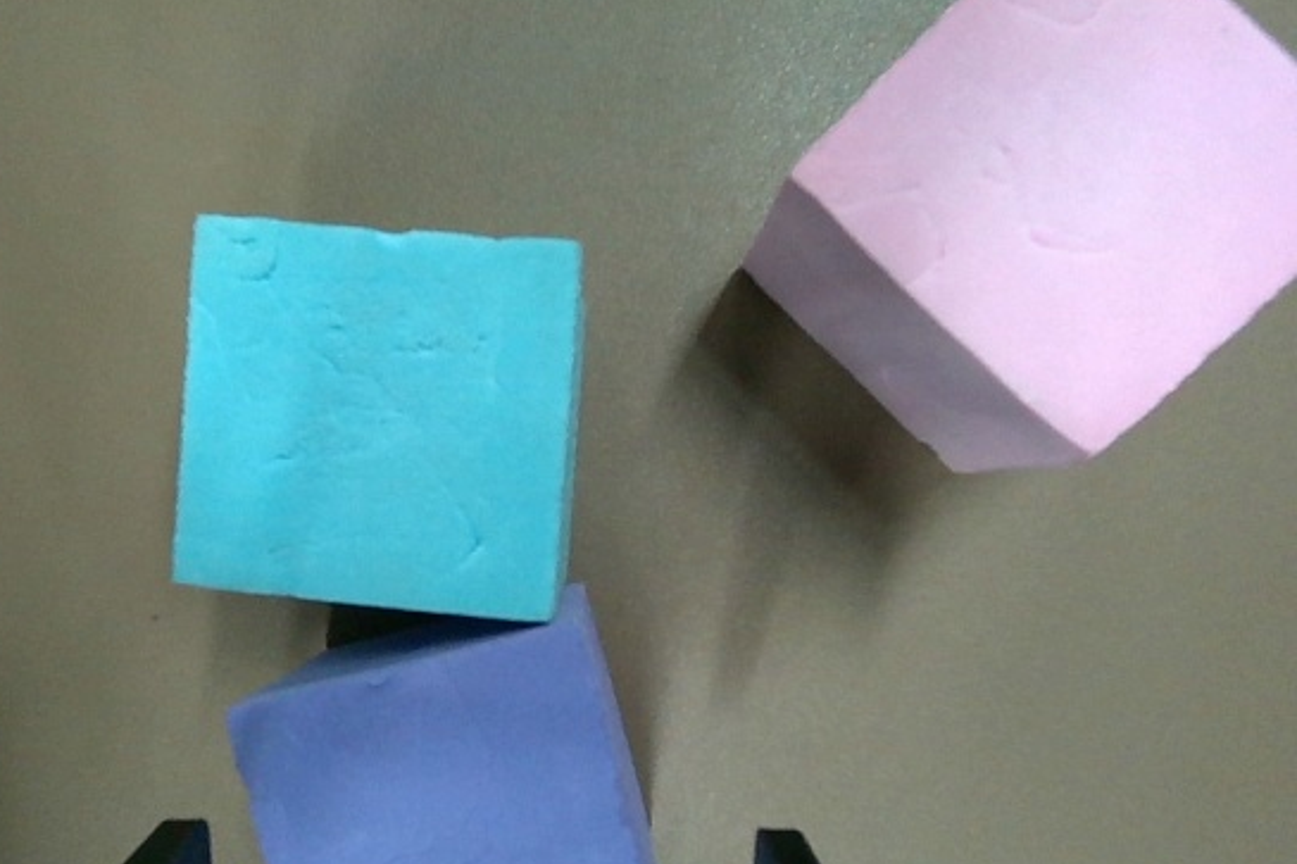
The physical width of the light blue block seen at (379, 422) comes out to 2.4 inches.
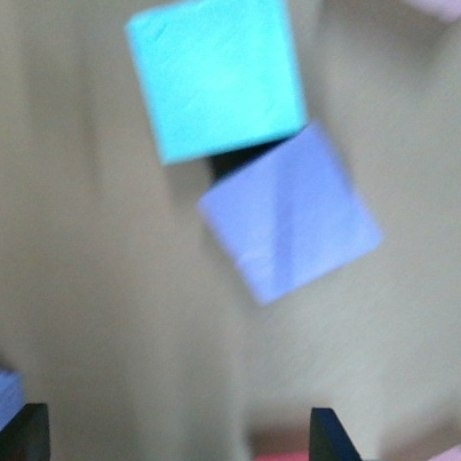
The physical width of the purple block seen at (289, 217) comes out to 2.4 inches.
